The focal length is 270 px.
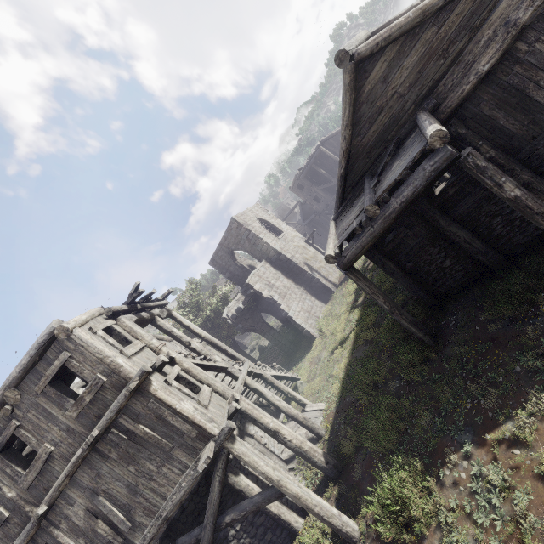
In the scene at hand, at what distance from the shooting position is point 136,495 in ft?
24.6

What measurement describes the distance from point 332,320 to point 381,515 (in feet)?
47.5

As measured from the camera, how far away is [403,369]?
379 inches

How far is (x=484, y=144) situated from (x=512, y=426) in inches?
276

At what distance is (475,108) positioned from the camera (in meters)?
7.38

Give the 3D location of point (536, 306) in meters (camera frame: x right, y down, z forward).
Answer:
(6.82, 0.89, 7.01)

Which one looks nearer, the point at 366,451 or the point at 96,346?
the point at 96,346

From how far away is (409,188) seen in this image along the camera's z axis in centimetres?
714

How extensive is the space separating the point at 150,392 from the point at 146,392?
0.32ft

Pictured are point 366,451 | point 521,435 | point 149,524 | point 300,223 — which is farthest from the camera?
point 300,223

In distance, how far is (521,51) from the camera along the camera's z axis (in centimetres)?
646

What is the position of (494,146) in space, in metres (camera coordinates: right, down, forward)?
(6.12, -3.45, 7.49)

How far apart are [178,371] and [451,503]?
8.01m

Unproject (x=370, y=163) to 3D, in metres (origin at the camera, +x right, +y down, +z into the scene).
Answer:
(3.37, -3.72, 9.34)

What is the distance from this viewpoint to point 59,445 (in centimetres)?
763

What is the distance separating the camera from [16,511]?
298 inches

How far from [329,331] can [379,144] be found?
1427cm

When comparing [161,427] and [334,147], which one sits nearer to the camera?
[161,427]

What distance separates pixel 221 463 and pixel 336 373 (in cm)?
839

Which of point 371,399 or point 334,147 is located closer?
point 371,399

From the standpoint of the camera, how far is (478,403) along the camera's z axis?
6.73 m

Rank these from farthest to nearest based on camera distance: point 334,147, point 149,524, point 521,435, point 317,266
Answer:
point 334,147 > point 317,266 > point 149,524 > point 521,435

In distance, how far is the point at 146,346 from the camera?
32.1 feet
